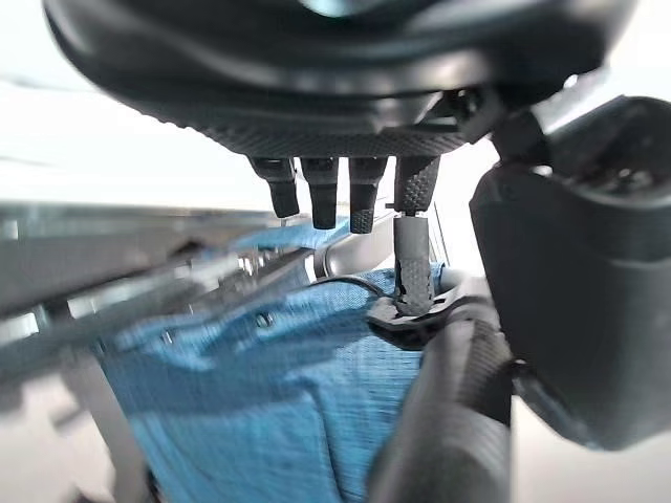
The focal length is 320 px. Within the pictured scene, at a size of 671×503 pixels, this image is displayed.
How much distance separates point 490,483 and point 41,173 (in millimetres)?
268

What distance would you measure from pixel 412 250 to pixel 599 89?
0.084m

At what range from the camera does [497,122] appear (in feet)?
0.211

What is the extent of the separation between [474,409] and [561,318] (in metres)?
0.063

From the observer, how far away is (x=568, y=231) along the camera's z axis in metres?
0.053

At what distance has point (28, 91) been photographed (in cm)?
15.6

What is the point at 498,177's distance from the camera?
0.062 metres

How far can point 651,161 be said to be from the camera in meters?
0.052

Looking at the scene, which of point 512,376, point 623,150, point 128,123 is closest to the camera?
point 623,150

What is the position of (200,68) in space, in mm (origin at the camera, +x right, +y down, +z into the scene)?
(-25, -32, 52)

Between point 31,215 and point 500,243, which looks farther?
point 31,215

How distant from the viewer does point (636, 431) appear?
0.079 meters

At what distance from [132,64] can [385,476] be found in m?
0.127

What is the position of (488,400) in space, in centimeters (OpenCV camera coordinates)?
(4.8, 4.8, 11.2)

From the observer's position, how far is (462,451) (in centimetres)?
9.9

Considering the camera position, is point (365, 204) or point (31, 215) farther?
point (31, 215)

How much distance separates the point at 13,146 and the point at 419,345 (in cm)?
24.1

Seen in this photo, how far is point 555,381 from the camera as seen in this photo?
0.287 feet

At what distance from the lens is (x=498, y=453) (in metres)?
0.100

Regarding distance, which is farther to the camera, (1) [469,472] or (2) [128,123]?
(2) [128,123]

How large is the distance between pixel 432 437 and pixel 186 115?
0.367ft

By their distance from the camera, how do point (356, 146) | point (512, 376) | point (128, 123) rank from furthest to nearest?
1. point (128, 123)
2. point (512, 376)
3. point (356, 146)

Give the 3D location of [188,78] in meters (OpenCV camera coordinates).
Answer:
(-0.028, -0.032, 0.054)
